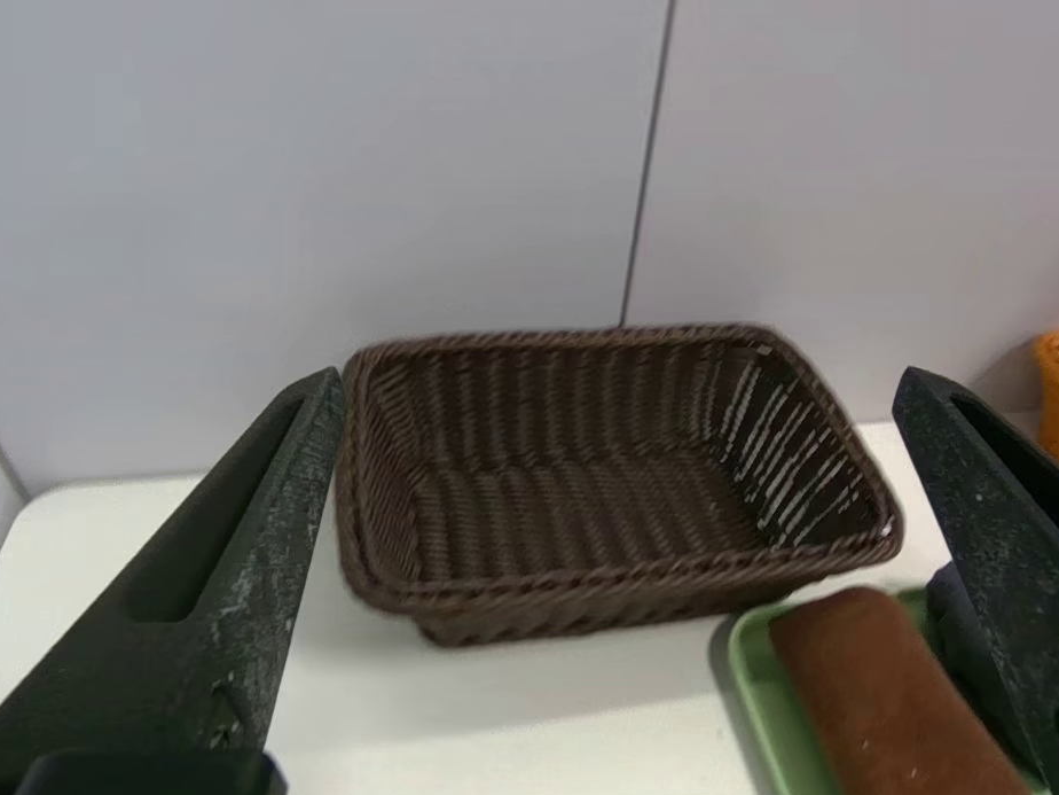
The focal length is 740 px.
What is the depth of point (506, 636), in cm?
42.2
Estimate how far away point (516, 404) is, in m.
0.50
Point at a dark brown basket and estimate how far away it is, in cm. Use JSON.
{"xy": [605, 477], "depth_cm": 52.8}
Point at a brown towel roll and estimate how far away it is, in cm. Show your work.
Location: (916, 758)
Edges: (831, 764), (949, 681)
Size in pixels = √((949 − 831)² + (764 − 681)²) = 144 px
Real size ≈ 7.2 cm
Distance from the camera = focal length × real size ÷ size in pixels = 740 × 7.2 ÷ 144 = 37.0 cm
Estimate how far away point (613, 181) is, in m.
0.43
